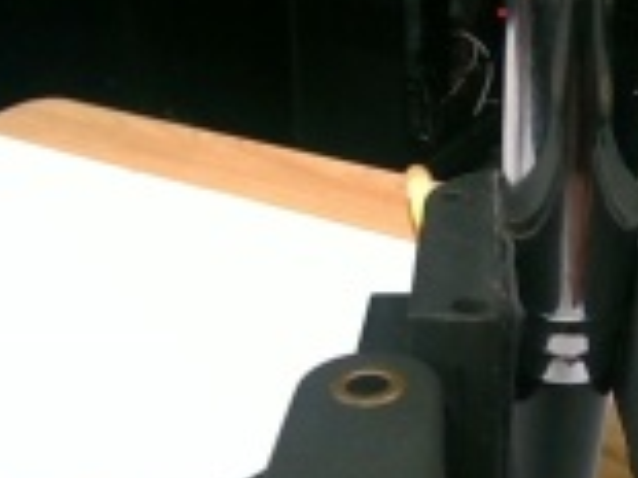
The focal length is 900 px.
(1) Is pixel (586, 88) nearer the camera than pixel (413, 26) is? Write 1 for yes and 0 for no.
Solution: 1
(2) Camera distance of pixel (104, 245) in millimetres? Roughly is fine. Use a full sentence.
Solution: Pixel (104, 245) sits 478 mm from the camera.
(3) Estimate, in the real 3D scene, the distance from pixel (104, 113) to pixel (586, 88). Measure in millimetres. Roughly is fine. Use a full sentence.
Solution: The Euclidean distance from pixel (104, 113) to pixel (586, 88) measures 640 mm.
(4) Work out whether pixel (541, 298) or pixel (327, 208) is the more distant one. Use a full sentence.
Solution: Comparing how far pixel (541, 298) and pixel (327, 208) are from the camera, the farther is pixel (327, 208).
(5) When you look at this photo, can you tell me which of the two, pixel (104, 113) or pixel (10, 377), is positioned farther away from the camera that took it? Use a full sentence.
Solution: Between pixel (104, 113) and pixel (10, 377), the one lying at greater depth is pixel (104, 113).
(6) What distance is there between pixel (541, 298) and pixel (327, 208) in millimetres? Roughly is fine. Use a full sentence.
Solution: The real-world distance between pixel (541, 298) and pixel (327, 208) is approximately 438 mm.
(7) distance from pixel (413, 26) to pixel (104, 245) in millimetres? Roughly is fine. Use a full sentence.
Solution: The 3D distance between pixel (413, 26) and pixel (104, 245) comes to 1355 mm.
